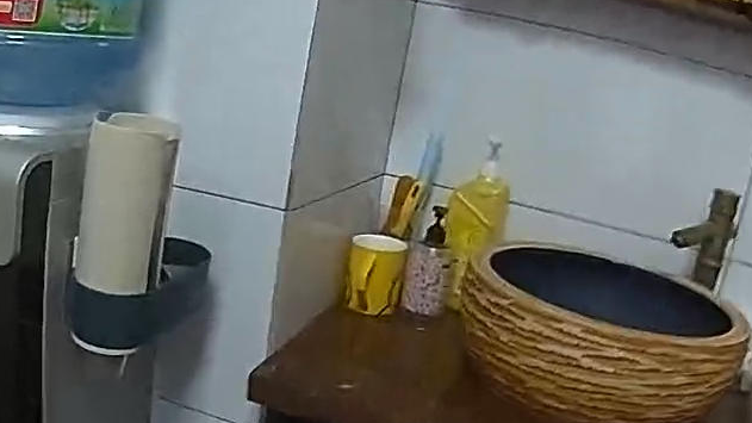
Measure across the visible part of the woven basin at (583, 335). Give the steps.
True span ≈ 34.0 cm
Edges: (461, 303), (733, 380)
Span in pixels = √((733 − 461)² + (380 − 303)²) = 283 px
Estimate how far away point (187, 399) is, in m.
0.946
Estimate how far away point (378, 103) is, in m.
1.066
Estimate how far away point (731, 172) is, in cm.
106.5
